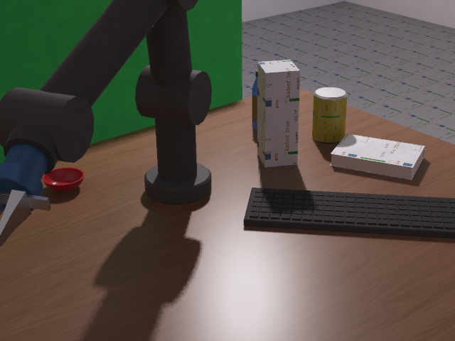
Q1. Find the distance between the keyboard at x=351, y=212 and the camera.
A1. 136 centimetres, roughly.

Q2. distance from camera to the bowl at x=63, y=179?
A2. About 152 centimetres.

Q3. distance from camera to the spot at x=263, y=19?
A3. Roughly 544 centimetres.

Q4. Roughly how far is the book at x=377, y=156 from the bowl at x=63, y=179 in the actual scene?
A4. Around 64 centimetres.

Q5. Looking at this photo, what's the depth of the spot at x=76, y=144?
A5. 112 centimetres.

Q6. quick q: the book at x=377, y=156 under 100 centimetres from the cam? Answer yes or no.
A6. No.

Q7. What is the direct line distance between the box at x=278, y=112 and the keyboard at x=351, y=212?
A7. Estimated: 28 centimetres.

